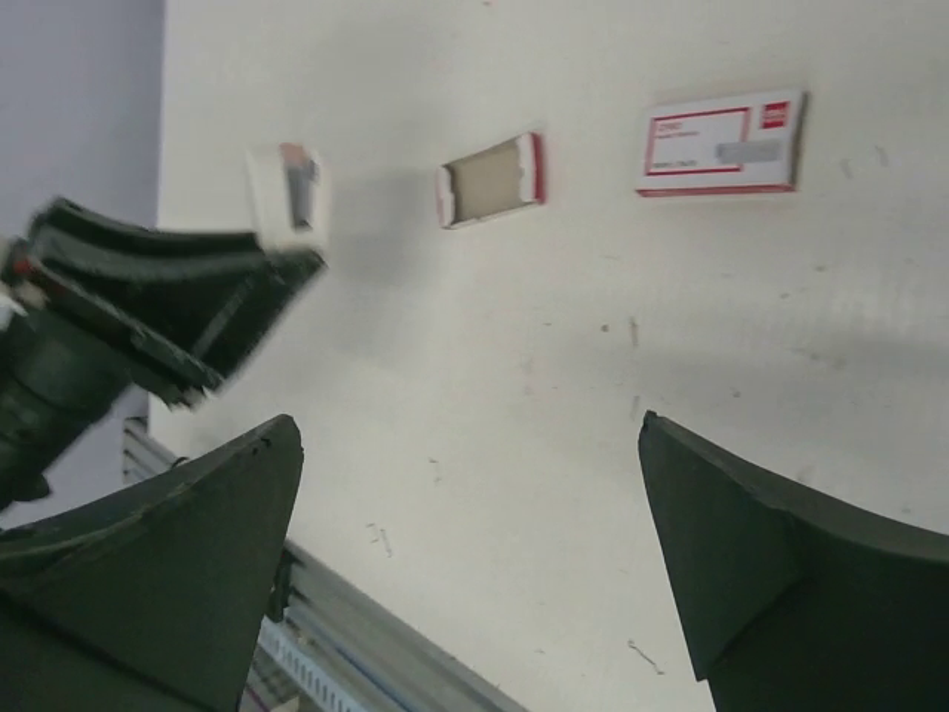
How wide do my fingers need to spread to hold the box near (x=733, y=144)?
4.0 centimetres
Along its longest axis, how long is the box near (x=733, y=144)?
6.4 centimetres
